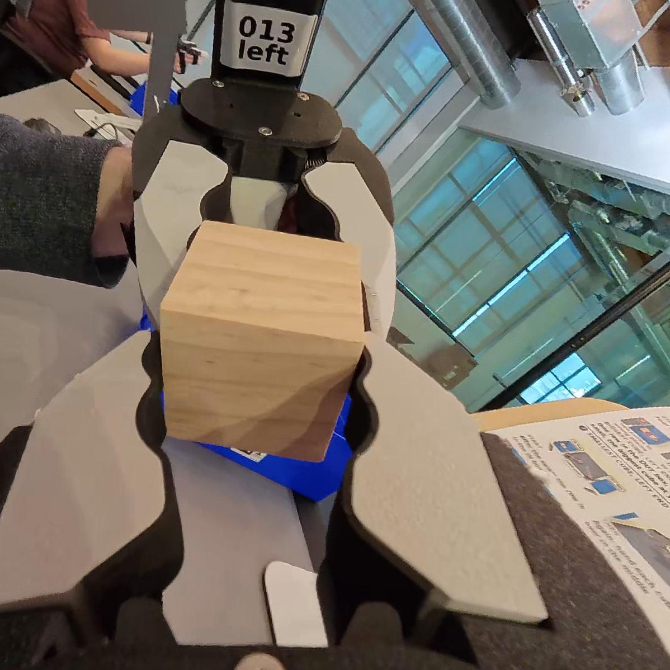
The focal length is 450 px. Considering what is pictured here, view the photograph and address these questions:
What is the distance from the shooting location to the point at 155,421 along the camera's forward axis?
0.304ft

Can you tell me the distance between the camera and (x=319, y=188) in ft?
0.607

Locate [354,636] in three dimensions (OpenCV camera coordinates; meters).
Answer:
(0.002, 0.038, 0.055)

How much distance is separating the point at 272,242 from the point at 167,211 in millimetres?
43

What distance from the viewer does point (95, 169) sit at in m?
0.285

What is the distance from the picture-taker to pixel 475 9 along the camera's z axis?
4.428 m

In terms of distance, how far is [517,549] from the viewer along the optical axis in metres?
0.071

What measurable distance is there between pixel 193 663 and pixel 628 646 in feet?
0.178

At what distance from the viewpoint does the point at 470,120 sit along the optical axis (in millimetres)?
5205

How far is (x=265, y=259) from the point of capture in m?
0.131

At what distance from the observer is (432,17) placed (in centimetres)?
470.2

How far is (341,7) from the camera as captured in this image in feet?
15.314

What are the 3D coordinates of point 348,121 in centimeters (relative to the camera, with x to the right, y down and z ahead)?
(4.4, -226.7, 519.6)

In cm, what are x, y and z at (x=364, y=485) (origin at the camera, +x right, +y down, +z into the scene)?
(0.4, 2.7, 7.8)
